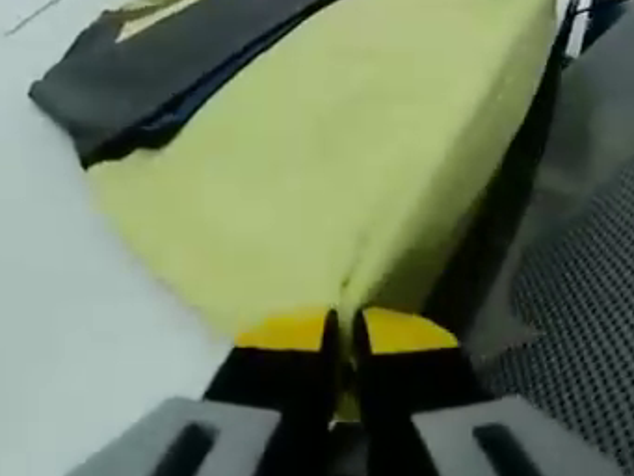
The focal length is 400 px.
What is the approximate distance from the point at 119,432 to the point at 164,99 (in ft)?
0.678

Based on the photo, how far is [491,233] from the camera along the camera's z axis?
0.638 feet

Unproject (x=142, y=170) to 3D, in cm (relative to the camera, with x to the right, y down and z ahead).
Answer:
(-10.7, -3.7, 22.2)

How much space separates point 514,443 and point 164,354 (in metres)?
0.162

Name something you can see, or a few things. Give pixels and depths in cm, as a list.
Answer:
- dark folded shirt (184,34): 28.4 cm

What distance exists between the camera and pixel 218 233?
0.174 metres

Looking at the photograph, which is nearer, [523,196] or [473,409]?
[473,409]

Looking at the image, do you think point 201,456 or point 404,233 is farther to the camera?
point 404,233

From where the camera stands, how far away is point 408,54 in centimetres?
21.8

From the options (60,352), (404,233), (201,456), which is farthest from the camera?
(60,352)

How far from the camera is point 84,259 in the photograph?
20.3 cm

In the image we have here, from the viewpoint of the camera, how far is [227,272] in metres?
0.162

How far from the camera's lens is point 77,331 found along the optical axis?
7.20 inches

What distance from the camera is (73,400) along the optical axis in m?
0.165

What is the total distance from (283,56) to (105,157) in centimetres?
14.2

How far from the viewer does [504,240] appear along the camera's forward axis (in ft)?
0.623

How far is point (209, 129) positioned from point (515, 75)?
0.590 ft

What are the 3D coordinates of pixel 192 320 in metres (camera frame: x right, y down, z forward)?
(-0.061, 0.043, 0.185)
